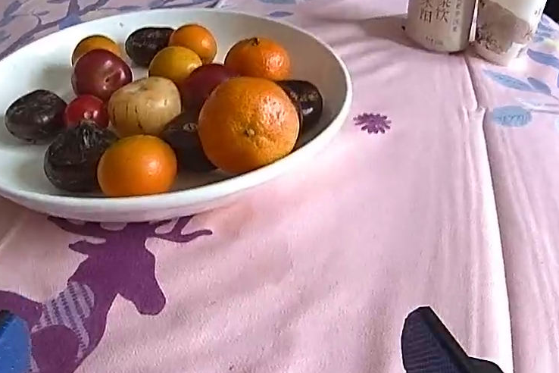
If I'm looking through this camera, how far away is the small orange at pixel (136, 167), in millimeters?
211
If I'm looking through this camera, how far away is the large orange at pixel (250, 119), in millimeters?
206
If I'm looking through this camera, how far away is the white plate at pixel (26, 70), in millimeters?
340
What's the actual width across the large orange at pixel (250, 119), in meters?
0.046
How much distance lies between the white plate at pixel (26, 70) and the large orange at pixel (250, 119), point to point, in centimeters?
22.1
